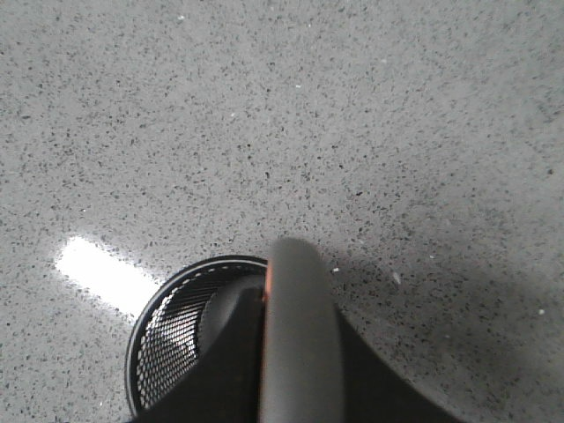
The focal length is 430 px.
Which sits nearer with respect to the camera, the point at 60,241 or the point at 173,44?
the point at 60,241

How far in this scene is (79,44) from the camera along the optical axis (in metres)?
0.32

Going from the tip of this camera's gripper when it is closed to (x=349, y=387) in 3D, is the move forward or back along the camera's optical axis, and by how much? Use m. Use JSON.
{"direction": "back", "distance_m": 0.048}

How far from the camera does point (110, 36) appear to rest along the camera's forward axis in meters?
0.32

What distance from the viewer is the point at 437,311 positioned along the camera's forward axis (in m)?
0.27

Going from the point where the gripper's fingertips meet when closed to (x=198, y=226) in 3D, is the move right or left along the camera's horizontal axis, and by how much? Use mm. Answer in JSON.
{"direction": "left", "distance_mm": 58}

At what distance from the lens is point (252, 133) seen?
0.30 metres

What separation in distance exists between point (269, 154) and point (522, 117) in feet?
0.56

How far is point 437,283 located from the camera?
27.3 centimetres

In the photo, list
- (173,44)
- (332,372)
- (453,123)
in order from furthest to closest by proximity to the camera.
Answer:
1. (173,44)
2. (453,123)
3. (332,372)

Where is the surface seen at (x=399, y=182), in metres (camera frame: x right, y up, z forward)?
(0.076, 0.013, 0.287)

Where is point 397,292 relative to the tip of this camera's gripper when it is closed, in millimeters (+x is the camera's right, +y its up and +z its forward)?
(70, -25, 156)

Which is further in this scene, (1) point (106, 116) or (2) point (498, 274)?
(1) point (106, 116)

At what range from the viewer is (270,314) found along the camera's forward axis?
0.305 feet

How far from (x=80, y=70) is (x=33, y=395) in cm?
22.0

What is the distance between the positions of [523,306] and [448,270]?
0.159ft

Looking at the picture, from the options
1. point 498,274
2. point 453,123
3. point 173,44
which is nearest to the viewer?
point 498,274

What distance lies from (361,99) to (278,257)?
167mm

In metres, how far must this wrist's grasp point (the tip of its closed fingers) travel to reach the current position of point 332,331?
0.04

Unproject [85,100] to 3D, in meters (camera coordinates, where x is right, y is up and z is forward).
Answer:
(-0.141, 0.072, 0.308)

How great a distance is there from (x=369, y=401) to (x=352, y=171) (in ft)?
0.76

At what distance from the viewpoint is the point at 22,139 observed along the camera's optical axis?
305mm

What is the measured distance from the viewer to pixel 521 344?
26.4cm

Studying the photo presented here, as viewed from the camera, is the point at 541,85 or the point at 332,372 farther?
the point at 541,85

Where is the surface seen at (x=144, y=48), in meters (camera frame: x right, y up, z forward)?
(-0.102, 0.111, 0.314)

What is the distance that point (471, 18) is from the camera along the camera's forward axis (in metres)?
0.31

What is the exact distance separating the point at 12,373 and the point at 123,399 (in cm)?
7.4
